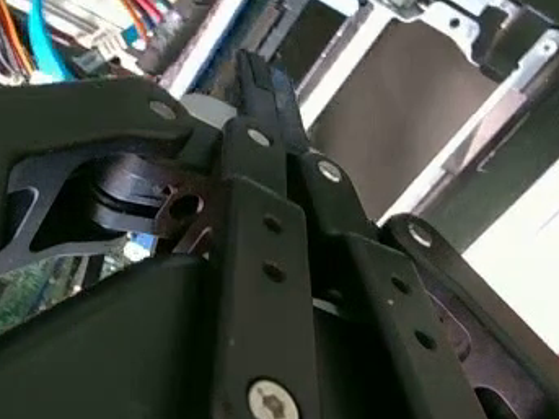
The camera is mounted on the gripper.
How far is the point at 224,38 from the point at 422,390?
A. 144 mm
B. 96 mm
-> A
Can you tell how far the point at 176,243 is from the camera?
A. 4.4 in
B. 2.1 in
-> A
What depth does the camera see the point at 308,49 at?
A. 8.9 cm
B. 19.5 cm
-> B
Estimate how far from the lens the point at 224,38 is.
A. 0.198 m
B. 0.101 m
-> A
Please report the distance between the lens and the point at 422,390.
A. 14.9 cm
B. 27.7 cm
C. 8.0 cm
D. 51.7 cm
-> C
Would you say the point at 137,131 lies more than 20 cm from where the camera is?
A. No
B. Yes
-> A
